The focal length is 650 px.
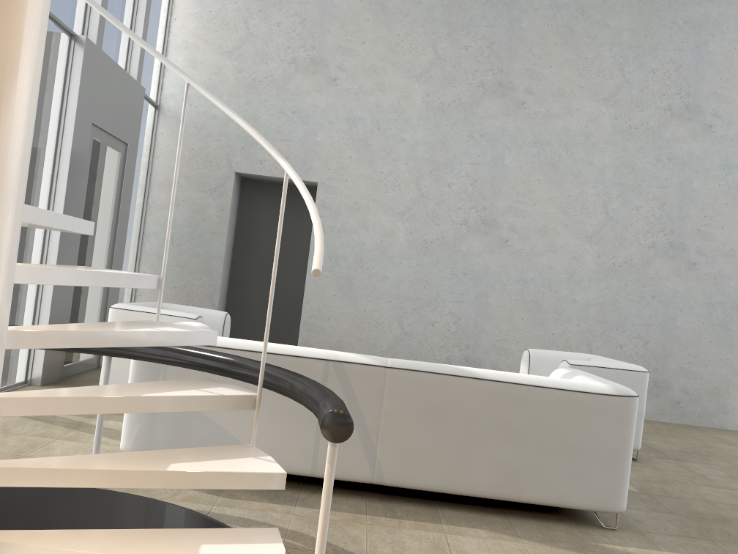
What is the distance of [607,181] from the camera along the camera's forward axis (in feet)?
23.0

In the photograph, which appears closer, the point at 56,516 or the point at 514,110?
the point at 56,516

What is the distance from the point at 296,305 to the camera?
7.32m

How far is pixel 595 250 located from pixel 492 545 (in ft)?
15.7

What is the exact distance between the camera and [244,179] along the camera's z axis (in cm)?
734

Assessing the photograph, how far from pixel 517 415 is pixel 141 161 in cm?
507

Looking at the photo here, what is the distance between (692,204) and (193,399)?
20.8 feet

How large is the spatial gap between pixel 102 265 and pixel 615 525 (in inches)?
185

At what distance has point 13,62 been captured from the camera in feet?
6.04

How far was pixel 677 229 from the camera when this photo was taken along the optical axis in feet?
23.0

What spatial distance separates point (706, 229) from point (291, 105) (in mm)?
4682

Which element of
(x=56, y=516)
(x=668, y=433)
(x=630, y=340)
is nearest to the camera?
(x=56, y=516)

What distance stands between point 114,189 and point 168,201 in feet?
3.40

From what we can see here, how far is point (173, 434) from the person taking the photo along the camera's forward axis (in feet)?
10.6

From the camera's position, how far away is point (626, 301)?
22.9 feet

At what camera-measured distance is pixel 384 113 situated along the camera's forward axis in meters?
7.00

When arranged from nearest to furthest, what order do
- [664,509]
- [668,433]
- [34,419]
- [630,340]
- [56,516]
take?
[56,516] < [664,509] < [34,419] < [668,433] < [630,340]

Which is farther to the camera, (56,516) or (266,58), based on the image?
(266,58)

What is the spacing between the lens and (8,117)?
1.84 meters

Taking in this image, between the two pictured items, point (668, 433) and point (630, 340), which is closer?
point (668, 433)

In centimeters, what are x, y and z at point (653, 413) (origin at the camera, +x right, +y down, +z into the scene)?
(306, 147, 698)

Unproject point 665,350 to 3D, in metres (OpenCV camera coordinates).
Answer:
(3.19, 0.79, 6.99)

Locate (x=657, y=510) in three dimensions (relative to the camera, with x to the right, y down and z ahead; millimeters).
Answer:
(1646, 1328, 3700)
